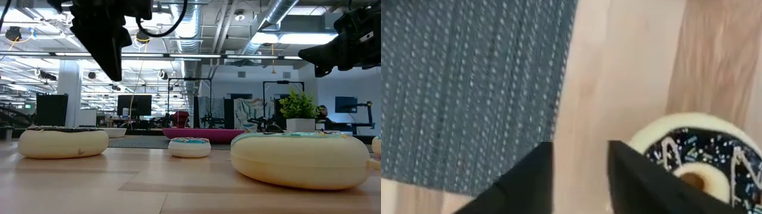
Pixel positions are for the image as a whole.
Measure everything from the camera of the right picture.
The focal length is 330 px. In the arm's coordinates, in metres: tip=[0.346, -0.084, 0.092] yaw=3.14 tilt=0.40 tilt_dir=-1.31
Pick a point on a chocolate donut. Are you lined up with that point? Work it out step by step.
Chocolate donut: pixel (699, 168)
Where the gripper would land: (586, 136)
Error right in the image ≈ 0.059 m
Error up in the image ≈ -0.014 m
Image right, in the arm's axes = (cos(yaw), sin(yaw)) = (cos(3.14), sin(3.14)) = (-1.000, 0.002)
Image up, in the arm's axes = (-sin(yaw), cos(yaw)) = (-0.002, -1.000)
Move = error right · image right + error up · image up = 0.059 · (-1.000, 0.002) + (-0.014) · (-0.002, -1.000) = (-0.059, 0.014) m
Target = tip + move = (0.346, -0.084) + (-0.059, 0.014) = (0.287, -0.070) m
Distance to move = √((-0.059)² + 0.014²) = 0.061 m
Lined up (within 0.02 m)? 0.061 ≥ 0.02, so no
